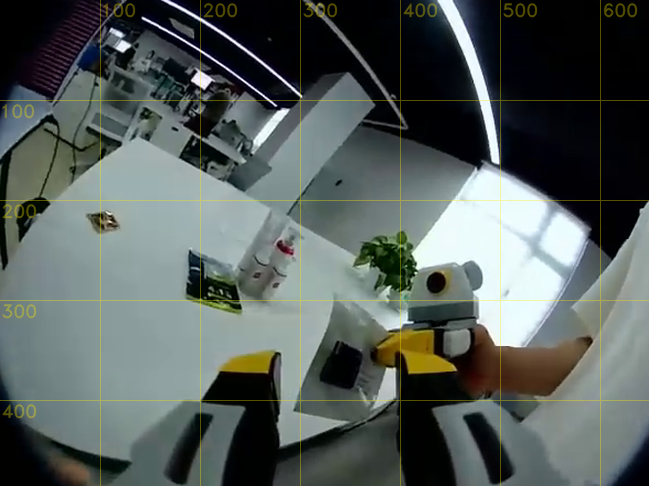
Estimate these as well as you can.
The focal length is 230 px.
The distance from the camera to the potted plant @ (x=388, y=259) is 1.172 meters.
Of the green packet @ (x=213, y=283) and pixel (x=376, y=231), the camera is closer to the green packet @ (x=213, y=283).
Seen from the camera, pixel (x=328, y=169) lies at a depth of 3.975 meters.
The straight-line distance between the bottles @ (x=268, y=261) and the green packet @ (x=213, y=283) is 0.125 meters.
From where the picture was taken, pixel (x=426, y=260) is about 2.524 meters away.
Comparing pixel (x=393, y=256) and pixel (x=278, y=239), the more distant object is pixel (x=393, y=256).
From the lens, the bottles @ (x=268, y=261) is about 0.478 meters away.
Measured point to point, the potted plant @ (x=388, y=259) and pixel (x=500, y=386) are 0.990 meters apart.
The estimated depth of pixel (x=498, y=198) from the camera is 2.158 meters.
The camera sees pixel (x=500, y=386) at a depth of 0.193 meters.
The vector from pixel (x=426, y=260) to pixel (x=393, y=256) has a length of 1.586 meters.
